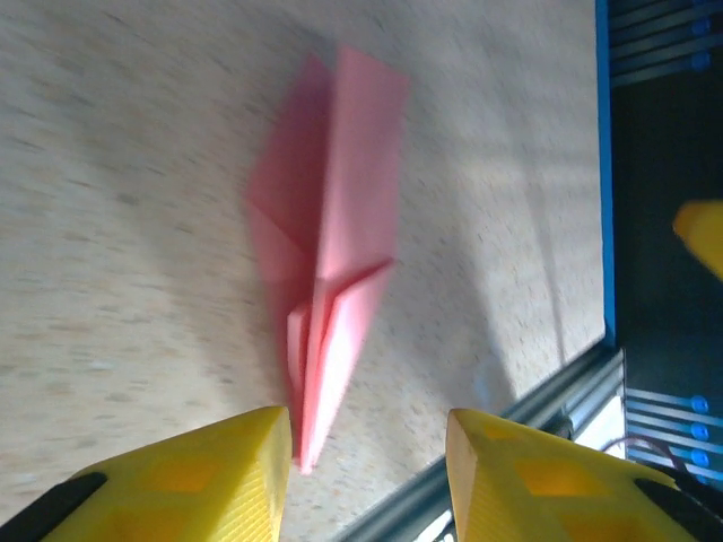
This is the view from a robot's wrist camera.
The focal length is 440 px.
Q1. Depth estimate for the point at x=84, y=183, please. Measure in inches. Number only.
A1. 6

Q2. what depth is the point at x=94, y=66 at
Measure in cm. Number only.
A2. 16

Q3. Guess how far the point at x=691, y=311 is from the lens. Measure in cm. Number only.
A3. 55

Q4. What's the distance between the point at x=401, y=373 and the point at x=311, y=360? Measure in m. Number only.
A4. 0.10

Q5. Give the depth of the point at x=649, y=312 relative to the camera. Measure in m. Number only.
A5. 0.59

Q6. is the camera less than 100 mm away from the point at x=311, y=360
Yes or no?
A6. no

